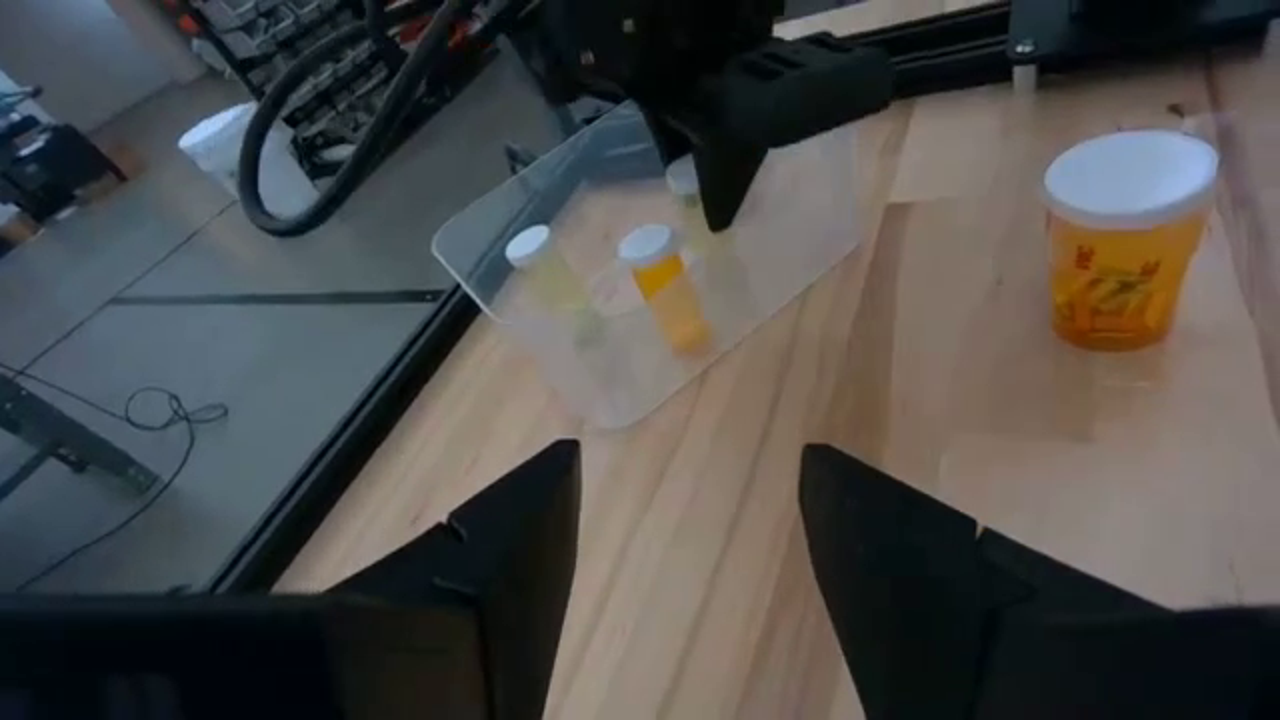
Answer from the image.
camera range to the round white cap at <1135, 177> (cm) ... 20.4
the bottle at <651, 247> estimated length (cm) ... 6.4
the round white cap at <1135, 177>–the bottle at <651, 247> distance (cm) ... 17.4
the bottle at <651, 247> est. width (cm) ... 2.2
